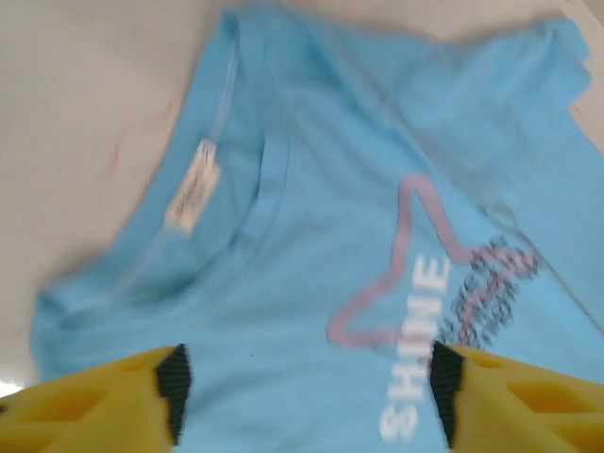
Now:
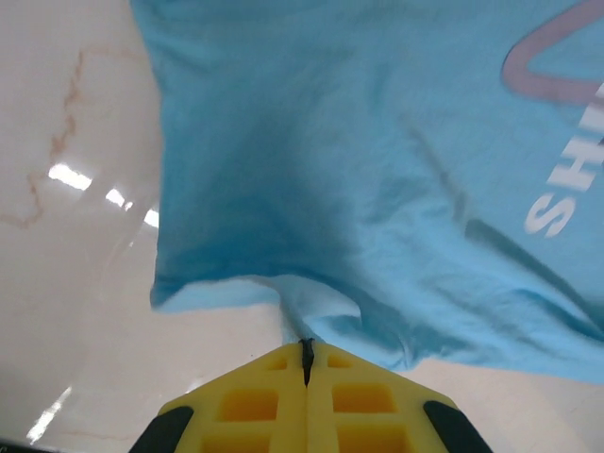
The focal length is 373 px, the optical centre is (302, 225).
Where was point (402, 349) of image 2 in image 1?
out of view
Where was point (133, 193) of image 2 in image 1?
out of view
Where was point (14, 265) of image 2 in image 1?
out of view
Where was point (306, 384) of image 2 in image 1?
on the gripper
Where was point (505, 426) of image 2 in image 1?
out of view
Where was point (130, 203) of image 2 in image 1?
out of view
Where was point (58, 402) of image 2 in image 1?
out of view
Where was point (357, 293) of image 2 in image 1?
out of view
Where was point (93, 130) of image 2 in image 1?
out of view
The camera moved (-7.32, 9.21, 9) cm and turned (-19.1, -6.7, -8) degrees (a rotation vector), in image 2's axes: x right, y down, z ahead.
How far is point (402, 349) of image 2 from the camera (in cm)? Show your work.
In image 1: out of view, so can't triangulate
Estimated depth ~ 24.2 cm
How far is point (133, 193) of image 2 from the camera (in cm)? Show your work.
In image 1: out of view, so can't triangulate
Estimated depth ~ 17.6 cm
